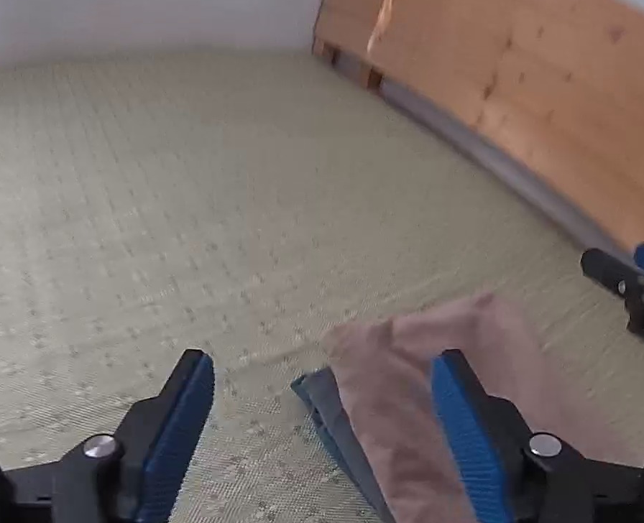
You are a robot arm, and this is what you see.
The distance from the camera to point [636, 91] comes out to 0.570 m.
Point [279, 162] and point [357, 50] are 0.546 m apart.
Between point [298, 34] and point [279, 162], the one closer to the camera is point [279, 162].
Taking point [37, 233] as the reference, point [357, 50] is farther away by 0.601 m.
Seen from the camera, point [602, 333] lies at a depth of 0.617 m.
